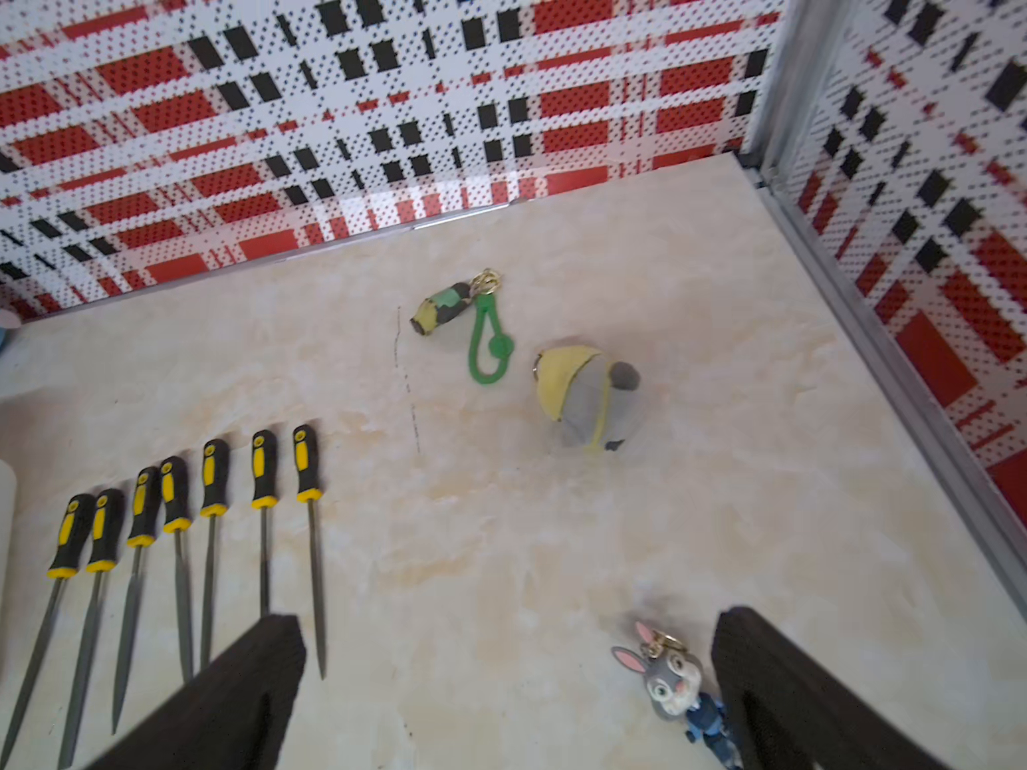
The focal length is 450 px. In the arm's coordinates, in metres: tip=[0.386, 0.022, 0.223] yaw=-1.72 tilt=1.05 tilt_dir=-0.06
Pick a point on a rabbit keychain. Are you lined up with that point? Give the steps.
Rabbit keychain: pixel (664, 660)
Spot straight below the gripper: (556, 685)
Offset right in the picture ≈ 0.061 m
Offset up in the picture ≈ 0.010 m
Picture right, in the arm's axes = (cos(yaw), sin(yaw)) = (cos(-1.72), sin(-1.72)) = (-0.149, -0.989)
Picture up, in the arm's axes = (-sin(yaw), cos(yaw)) = (0.989, -0.149)
Move = offset right × picture right + offset up × picture up = 0.061 × (-0.149, -0.989) + 0.010 × (0.989, -0.149) = (0.001, -0.062) m
Target = tip + move = (0.386, 0.022) + (0.001, -0.062) = (0.387, -0.040) m
Length of the move = √(0.001² + (-0.062)²) = 0.062 m
Lined up (within 0.02 m)? 0.062 ≥ 0.02, so no
